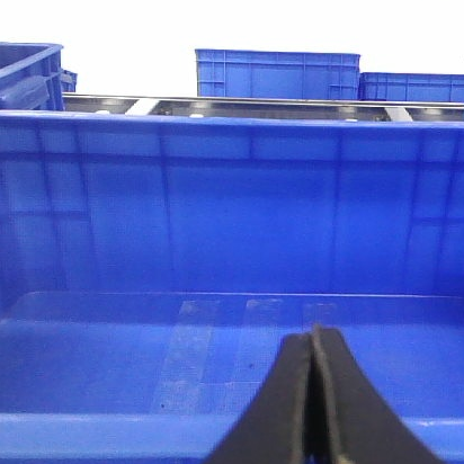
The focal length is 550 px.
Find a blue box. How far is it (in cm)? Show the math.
Location: (229, 73)
Endpoints: (198, 72), (357, 77)
Span in the image = sqrt((357 - 198)**2 + (77 - 72)**2) = 159 px
Actual span ~ 32.8 cm
Distance = focal length * actual span / span in the image = 550 * 32.8 / 159 = 113.5 cm
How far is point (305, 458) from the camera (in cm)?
7.6
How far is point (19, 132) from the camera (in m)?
0.41
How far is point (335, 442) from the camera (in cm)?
7.5
